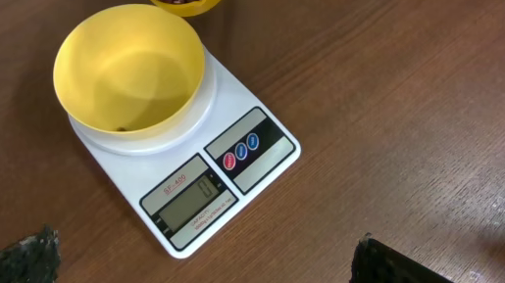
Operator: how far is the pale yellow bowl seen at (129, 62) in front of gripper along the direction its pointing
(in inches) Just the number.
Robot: 9.1
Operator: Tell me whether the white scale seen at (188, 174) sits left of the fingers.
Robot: yes
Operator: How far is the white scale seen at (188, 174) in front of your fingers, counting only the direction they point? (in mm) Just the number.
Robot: 168
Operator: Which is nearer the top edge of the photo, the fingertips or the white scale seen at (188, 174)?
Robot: the white scale seen at (188, 174)
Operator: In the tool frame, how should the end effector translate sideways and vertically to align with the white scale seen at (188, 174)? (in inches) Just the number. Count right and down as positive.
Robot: [-0.7, 3.1]
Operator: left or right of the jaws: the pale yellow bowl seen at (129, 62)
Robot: left
